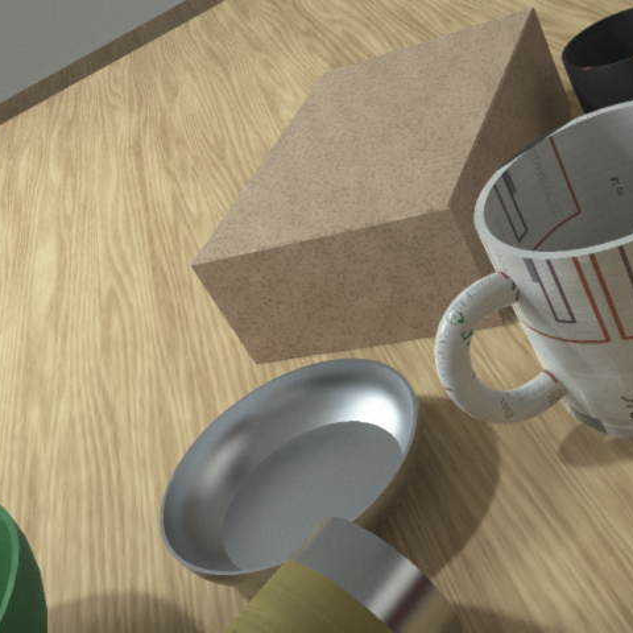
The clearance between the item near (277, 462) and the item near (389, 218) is 3.4 centimeters.
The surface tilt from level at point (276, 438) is 38 degrees.
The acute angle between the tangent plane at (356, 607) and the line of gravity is 51 degrees.
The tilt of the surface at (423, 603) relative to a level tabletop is 69 degrees.
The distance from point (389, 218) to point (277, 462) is 9.3 centimeters.
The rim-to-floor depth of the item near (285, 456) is 1.8 centimeters.
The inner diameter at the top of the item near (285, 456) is 8.8 centimeters.
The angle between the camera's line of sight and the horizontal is 29 degrees.
